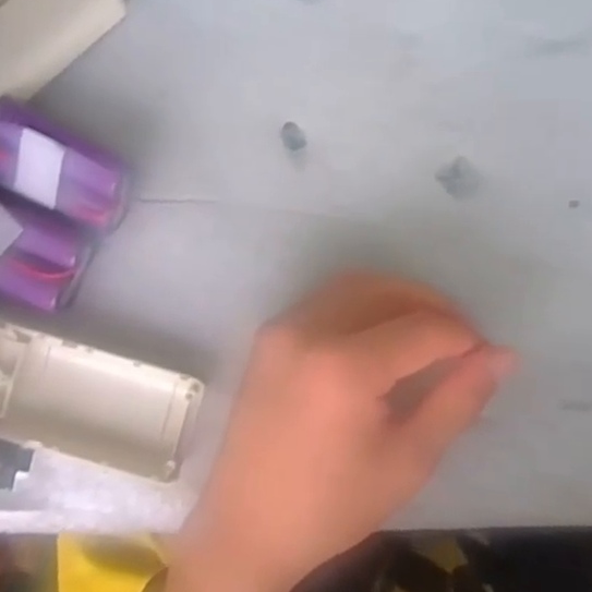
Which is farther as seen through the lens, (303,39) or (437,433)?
(303,39)

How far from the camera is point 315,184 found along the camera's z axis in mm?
313

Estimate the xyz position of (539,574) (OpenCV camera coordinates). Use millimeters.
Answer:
(126, 142, 391)

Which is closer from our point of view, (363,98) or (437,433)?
(437,433)

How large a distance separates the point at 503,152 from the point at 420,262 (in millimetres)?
63

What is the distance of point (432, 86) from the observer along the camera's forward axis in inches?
12.35

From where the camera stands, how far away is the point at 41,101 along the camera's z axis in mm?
298

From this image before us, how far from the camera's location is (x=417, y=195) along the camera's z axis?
31.1cm

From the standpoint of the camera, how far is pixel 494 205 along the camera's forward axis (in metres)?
0.310

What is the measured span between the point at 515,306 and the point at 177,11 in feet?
0.667

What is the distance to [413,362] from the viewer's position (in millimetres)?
248

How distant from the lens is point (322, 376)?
23.8cm

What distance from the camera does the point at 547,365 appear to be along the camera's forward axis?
298 mm

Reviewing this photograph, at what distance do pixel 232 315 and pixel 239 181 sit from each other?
0.061 metres

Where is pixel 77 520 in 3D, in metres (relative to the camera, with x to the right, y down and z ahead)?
(-0.091, 0.092, 0.296)

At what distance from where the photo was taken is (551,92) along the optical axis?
314mm

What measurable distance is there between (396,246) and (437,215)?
0.023 meters

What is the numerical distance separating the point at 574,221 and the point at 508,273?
37 millimetres

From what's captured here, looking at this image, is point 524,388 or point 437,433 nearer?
point 437,433

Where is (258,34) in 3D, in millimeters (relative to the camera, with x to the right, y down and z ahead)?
(-18, -124, 314)

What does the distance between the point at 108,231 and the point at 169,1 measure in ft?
0.376
